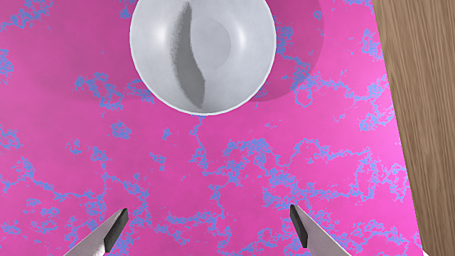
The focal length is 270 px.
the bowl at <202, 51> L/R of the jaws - Left.
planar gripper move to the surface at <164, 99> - 6.8 cm left / 3.4 cm up.
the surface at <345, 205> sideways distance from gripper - 22.0 cm right.
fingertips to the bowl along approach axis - 26.5 cm.
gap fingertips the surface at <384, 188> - 42.9 cm.
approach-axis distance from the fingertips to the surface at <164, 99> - 21.3 cm.
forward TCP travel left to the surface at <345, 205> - 28.8 cm.
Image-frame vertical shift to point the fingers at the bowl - Up.
